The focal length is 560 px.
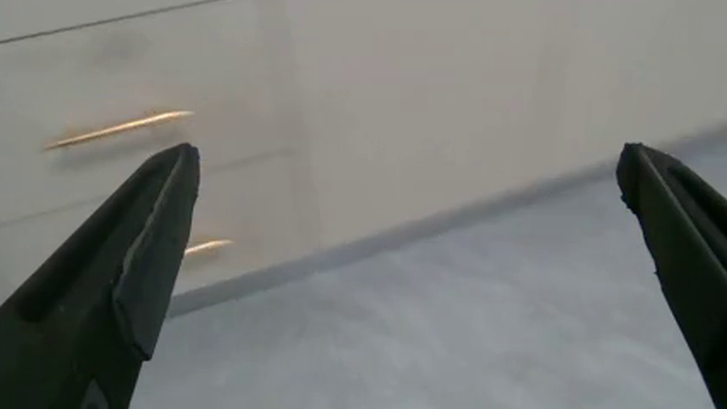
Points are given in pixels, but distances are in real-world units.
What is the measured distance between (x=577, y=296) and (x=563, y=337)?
79mm

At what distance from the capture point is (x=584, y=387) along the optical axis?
0.809 meters

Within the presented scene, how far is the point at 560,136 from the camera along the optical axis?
37.82 inches

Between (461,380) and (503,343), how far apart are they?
0.296ft

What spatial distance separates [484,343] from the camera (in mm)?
859

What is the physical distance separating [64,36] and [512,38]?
1.851ft

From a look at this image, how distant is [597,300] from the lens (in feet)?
2.935

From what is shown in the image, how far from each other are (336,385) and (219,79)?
46.3 centimetres

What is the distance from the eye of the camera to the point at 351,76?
722mm

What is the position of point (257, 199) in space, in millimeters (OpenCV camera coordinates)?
(-152, -8, 807)

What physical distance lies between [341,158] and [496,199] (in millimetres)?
351

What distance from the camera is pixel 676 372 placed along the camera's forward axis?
32.18 inches

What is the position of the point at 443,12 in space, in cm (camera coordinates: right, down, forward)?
(10.5, -24.9, 70.8)

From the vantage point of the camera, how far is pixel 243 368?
33.40 inches

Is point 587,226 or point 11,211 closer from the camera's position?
point 11,211

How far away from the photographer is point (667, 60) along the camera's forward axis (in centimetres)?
92.8

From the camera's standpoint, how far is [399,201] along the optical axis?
92.5 cm

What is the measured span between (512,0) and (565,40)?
0.434ft

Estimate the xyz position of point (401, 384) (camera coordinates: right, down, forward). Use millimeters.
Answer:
(55, 260, 826)

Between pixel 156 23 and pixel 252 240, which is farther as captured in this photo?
pixel 252 240
